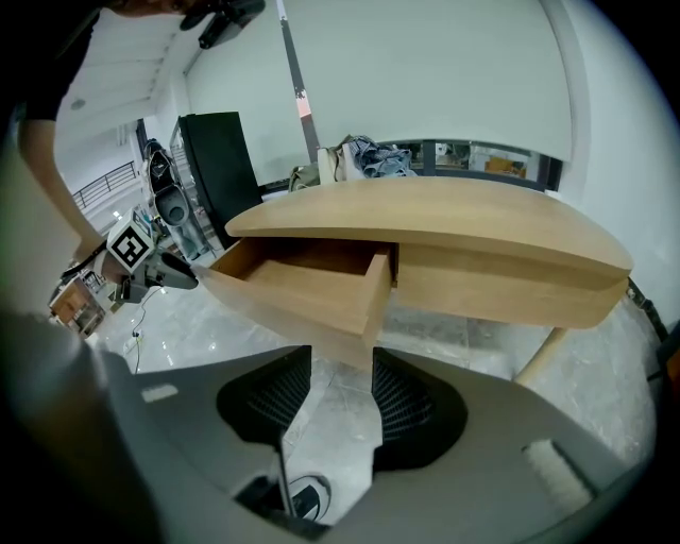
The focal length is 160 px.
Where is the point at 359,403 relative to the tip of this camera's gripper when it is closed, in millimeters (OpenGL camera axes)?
(56, -314, -252)

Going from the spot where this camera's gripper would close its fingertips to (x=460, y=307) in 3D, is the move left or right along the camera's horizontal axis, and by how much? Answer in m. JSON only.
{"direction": "right", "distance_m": 0.166}

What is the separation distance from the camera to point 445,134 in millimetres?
633

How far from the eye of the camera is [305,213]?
0.849 ft

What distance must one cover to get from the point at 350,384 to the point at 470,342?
0.40m

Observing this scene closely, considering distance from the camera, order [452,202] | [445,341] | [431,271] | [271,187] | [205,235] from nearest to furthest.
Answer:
[431,271], [452,202], [445,341], [205,235], [271,187]

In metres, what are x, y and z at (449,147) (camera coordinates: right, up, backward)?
(0.679, 0.760, -0.745)

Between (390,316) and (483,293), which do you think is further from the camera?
(390,316)

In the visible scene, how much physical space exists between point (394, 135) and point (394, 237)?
1.03 metres

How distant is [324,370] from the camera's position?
44.8 centimetres

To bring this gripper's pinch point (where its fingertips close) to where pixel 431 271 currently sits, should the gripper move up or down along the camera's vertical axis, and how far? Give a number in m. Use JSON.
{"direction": "up", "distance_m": 0.049}

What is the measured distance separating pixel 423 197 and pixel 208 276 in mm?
399

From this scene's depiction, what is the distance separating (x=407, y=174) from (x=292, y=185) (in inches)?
29.29

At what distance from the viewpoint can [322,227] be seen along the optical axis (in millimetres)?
187

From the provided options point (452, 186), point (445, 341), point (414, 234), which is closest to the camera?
point (414, 234)

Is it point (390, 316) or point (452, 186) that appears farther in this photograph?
point (390, 316)

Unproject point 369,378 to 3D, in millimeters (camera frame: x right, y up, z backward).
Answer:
(80, -320, -407)

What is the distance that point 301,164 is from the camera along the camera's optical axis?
112.3 centimetres

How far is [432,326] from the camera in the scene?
484 millimetres

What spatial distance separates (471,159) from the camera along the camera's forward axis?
0.75 metres

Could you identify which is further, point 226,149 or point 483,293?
point 226,149

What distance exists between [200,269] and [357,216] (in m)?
0.32

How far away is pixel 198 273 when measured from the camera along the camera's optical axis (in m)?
0.26

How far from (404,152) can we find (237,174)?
1038 millimetres

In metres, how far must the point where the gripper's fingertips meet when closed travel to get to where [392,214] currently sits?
0.16

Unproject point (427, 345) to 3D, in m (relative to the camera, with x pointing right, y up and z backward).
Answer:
(0.271, -0.245, -0.441)

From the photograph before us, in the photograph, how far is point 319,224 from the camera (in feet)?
0.64
